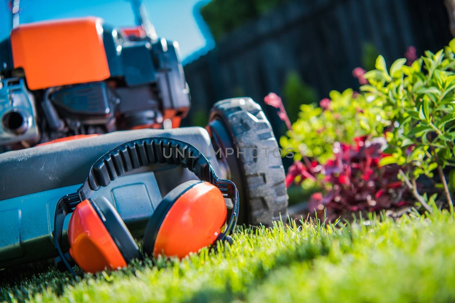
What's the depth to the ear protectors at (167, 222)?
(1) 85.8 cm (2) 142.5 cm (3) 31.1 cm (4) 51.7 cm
4
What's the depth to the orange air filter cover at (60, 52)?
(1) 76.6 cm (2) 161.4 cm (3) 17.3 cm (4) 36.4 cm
1
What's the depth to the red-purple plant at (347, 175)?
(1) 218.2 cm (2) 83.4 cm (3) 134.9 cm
2
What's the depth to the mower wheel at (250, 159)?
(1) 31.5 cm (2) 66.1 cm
2
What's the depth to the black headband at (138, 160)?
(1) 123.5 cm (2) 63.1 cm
2
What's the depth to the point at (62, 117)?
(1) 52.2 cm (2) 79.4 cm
2
